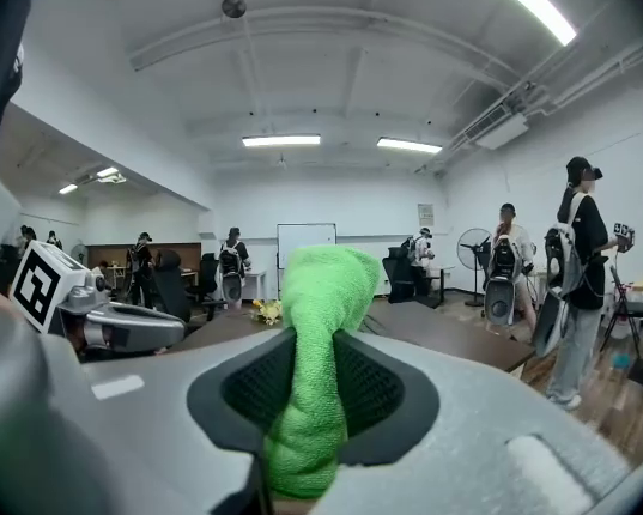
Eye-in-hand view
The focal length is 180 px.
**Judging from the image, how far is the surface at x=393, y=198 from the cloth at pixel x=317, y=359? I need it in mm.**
Around 4297 millimetres.

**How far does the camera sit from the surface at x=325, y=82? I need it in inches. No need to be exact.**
Its depth is about 72 inches.

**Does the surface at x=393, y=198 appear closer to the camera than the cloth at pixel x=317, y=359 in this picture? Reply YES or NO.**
NO

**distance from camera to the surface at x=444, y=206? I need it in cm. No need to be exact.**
Somewhere near 393 centimetres.

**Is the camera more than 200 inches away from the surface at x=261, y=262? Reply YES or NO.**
NO

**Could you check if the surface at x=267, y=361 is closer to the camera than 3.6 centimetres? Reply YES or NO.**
NO

